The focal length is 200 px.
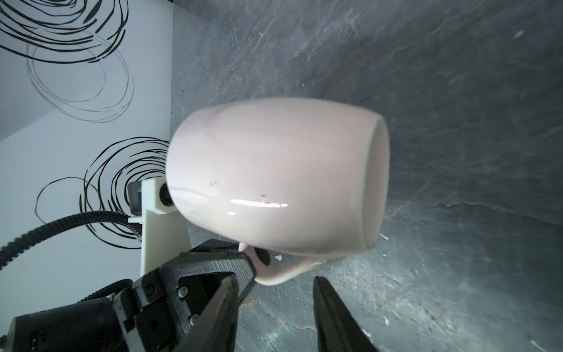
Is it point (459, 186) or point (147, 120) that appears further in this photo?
point (147, 120)

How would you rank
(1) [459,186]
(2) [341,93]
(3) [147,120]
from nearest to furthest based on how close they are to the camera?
1. (1) [459,186]
2. (2) [341,93]
3. (3) [147,120]

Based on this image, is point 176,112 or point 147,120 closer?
point 176,112

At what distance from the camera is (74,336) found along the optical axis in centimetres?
14.8

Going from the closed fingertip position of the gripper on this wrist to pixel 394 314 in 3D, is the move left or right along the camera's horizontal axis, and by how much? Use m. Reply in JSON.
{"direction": "right", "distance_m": 0.084}

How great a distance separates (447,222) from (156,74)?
2.358 feet

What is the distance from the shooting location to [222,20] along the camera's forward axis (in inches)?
12.78

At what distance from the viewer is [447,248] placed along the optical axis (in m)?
0.115

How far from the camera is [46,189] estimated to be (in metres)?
0.464

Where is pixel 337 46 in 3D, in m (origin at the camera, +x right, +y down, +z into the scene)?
(0.054, -0.104, 0.169)

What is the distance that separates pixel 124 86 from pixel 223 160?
0.637 metres

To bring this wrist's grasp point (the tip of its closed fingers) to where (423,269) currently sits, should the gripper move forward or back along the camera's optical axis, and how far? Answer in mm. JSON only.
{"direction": "forward", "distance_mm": 30}

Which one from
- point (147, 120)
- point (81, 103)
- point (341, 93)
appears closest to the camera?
point (341, 93)

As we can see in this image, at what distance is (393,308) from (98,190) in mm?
679

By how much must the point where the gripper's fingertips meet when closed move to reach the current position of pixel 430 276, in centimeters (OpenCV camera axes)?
(9.7, 0.8, 2.7)

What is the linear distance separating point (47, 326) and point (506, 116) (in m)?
0.319

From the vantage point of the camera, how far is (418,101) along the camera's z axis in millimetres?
126

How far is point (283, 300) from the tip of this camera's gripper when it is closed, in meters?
0.147

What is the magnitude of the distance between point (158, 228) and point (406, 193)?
0.661 feet

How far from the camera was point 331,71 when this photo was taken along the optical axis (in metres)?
0.173

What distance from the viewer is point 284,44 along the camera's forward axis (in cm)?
21.7

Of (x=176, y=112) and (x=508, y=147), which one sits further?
(x=176, y=112)

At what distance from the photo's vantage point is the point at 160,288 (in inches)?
6.02

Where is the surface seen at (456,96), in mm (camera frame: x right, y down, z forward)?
(104, -42, 112)

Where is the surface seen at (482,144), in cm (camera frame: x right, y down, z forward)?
(11.1, -1.5, 10.5)

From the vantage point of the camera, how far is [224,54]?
321 mm
